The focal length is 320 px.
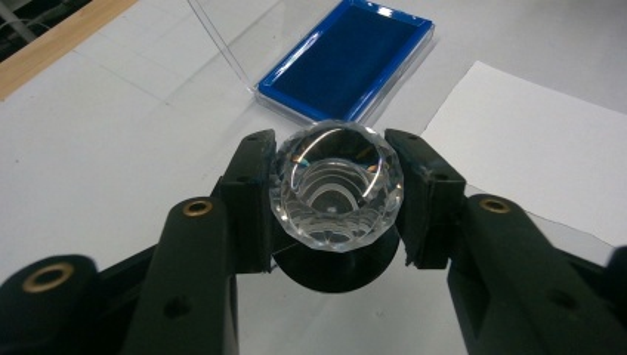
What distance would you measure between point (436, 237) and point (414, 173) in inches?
0.70

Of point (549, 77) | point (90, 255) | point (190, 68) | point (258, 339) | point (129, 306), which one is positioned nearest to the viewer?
point (129, 306)

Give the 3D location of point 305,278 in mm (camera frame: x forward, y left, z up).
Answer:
(106, 3, -33)

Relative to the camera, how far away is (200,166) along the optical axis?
24.0 centimetres

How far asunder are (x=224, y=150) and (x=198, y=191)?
3.7 centimetres

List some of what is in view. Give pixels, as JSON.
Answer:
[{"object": "clear faceted crystal knob", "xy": [336, 194]}]

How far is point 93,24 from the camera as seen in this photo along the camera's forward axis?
37.6 centimetres

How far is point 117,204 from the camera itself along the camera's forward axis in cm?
23.1

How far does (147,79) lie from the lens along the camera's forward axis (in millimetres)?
295

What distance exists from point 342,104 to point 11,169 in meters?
0.272

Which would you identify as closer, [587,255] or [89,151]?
[587,255]

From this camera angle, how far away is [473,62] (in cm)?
25.9

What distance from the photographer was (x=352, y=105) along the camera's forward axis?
0.762 feet

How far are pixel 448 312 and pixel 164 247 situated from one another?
0.162 m

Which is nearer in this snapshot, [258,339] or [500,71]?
[258,339]

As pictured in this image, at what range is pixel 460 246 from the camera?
8.0 cm

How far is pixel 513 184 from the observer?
20.5 cm

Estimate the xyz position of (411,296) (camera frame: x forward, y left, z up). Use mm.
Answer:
(180, -55, -67)
